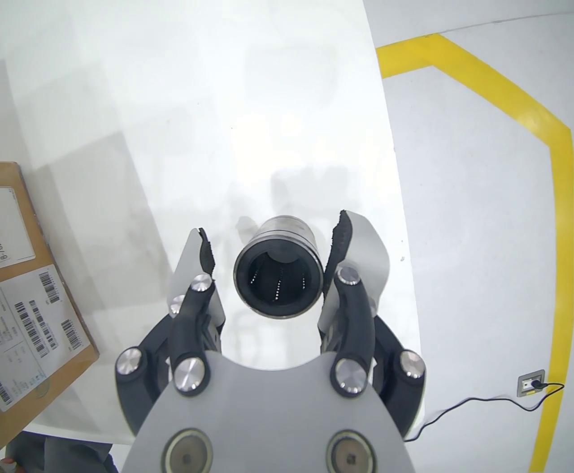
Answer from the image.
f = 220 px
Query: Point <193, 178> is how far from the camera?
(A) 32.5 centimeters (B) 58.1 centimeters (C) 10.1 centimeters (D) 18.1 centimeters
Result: D
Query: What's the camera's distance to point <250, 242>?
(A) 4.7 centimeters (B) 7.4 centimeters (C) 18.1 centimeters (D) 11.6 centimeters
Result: D
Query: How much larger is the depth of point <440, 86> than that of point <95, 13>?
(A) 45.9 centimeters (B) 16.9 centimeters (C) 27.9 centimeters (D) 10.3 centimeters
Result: A
